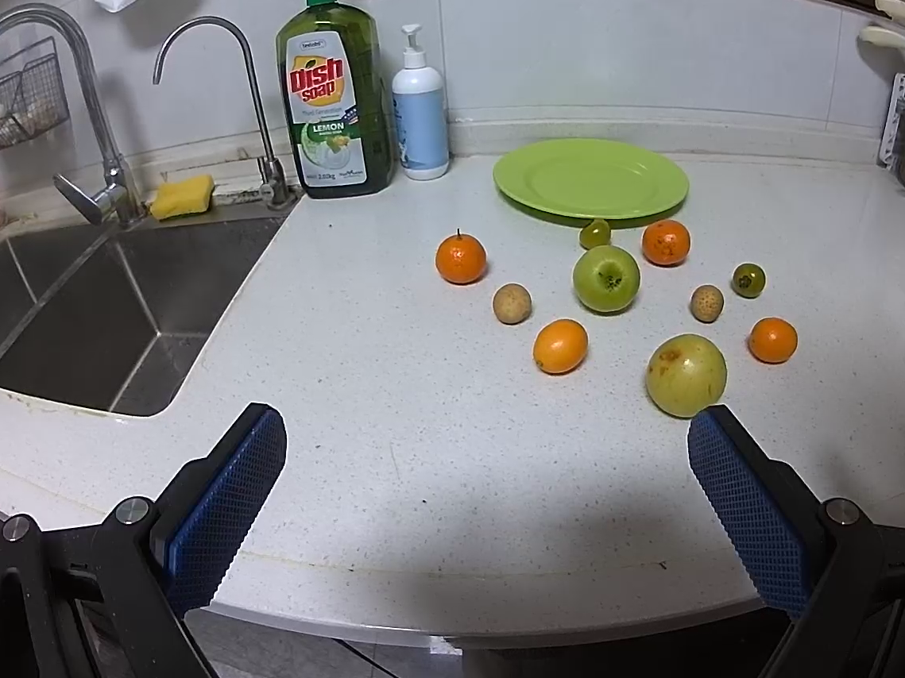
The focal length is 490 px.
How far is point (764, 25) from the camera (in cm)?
53.7
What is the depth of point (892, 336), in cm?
30.5
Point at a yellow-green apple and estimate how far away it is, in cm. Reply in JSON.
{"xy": [686, 374], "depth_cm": 25.3}
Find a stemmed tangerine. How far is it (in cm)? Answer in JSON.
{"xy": [462, 259], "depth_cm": 38.5}
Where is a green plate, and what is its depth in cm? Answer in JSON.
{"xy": [590, 182], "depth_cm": 54.8}
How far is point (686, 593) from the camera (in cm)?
18.1
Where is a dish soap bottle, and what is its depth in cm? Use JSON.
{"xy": [332, 112], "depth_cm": 49.3}
